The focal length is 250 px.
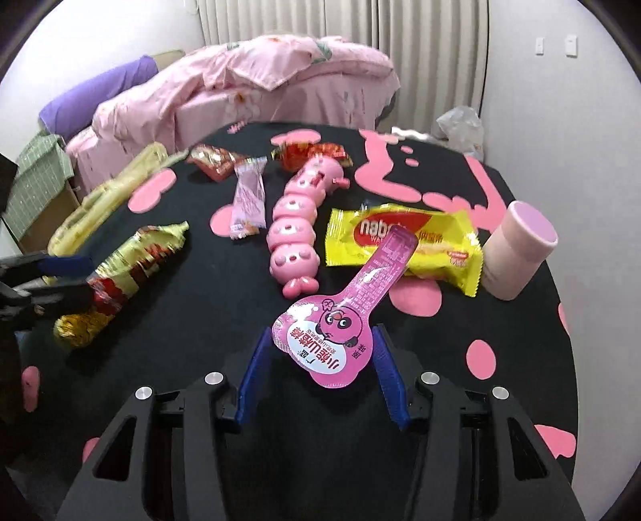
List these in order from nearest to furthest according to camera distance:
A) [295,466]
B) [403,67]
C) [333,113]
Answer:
[295,466] → [333,113] → [403,67]

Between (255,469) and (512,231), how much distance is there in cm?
21.5

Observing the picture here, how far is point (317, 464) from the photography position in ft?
0.315

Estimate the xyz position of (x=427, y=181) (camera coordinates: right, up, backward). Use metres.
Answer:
(0.129, 0.107, -0.268)

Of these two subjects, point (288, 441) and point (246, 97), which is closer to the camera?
point (288, 441)

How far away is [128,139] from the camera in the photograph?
48.4 centimetres

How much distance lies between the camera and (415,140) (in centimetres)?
35.7

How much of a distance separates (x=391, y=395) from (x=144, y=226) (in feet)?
0.856

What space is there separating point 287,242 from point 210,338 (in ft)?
0.262

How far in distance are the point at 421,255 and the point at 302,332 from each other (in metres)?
0.101

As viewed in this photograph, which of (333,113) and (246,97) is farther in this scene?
(333,113)

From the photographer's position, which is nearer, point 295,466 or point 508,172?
point 295,466

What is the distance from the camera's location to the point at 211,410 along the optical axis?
0.058 meters

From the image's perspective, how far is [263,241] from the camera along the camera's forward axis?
0.192 metres

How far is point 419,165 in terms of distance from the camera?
0.296 metres

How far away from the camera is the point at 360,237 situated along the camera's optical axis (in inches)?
7.28

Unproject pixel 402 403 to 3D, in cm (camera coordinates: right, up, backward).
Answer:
(2.6, -4.3, -6.8)

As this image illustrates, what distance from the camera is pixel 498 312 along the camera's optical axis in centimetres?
15.4

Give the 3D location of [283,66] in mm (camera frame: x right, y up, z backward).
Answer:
(-69, 365, -330)

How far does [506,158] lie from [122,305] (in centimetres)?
156.7

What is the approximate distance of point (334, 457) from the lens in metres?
0.099

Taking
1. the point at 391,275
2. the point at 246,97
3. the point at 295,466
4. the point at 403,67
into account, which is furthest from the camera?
the point at 403,67

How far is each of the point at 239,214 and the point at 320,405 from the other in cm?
16.3
